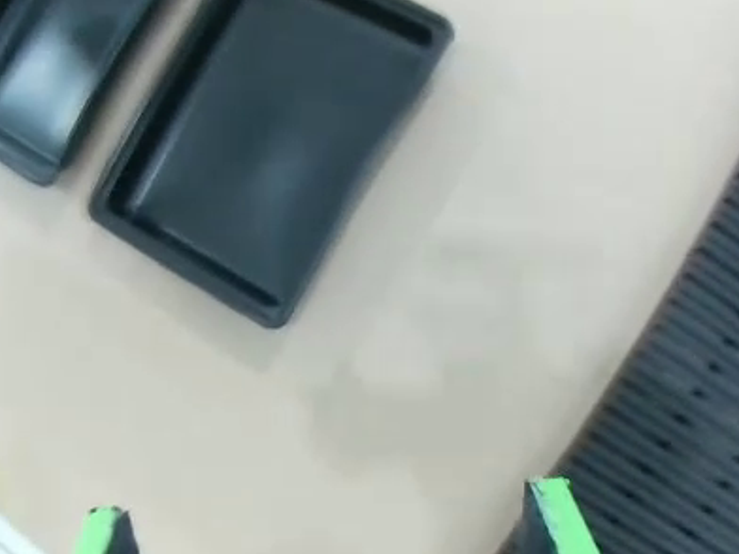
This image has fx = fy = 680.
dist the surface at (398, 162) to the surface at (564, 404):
6.3 inches
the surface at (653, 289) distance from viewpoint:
13.7 inches
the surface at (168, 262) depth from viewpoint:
14.2 inches
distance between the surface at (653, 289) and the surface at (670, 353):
1.6 inches
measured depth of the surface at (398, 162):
14.7 inches
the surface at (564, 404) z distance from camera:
13.8 inches
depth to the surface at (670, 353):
12.8 inches
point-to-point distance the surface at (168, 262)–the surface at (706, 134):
12.1 inches
